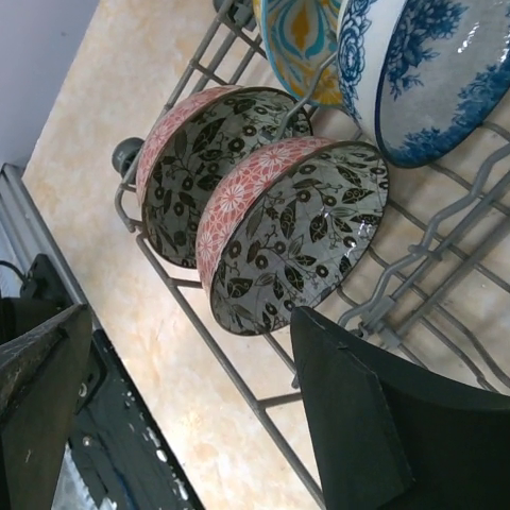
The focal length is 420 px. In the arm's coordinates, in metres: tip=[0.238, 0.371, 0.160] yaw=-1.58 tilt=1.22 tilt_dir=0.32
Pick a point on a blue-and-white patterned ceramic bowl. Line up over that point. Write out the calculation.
Blue-and-white patterned ceramic bowl: at (427, 66)
Where the gripper would land: (350, 331)
Error right in the picture: about 0.066 m
Error up in the picture: about 0.137 m
Picture right, in the arm's axes = (cos(yaw), sin(yaw)) = (cos(-1.58), sin(-1.58)) = (-0.009, -1.000)
Picture up, in the arm's axes = (-sin(yaw), cos(yaw)) = (1.000, -0.009)
Move = error right * picture right + error up * picture up = 0.066 * (-0.009, -1.000) + 0.137 * (1.000, -0.009) = (0.136, -0.067) m
Target = tip + move = (0.238, 0.371) + (0.136, -0.067) = (0.374, 0.304) m
Length of the move = sqrt(0.136^2 + (-0.067)^2) = 0.152 m
Lined up before the move (within 0.02 m)? 0.152 >= 0.02, so no
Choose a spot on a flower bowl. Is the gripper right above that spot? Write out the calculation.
Flower bowl: at (288, 223)
Where the gripper would land: (350, 331)
Error right in the picture: about -0.023 m
Error up in the picture: about 0.067 m
Picture right, in the arm's axes = (cos(yaw), sin(yaw)) = (cos(-1.58), sin(-1.58)) = (-0.009, -1.000)
Picture up, in the arm's axes = (-sin(yaw), cos(yaw)) = (1.000, -0.009)
Move = error right * picture right + error up * picture up = -0.023 * (-0.009, -1.000) + 0.067 * (1.000, -0.009) = (0.067, 0.022) m
Target = tip + move = (0.238, 0.371) + (0.067, 0.022) = (0.305, 0.393) m
Length of the move = sqrt(0.067^2 + 0.022^2) = 0.071 m
Lined up (within 0.02 m)? 0.071 >= 0.02, so no
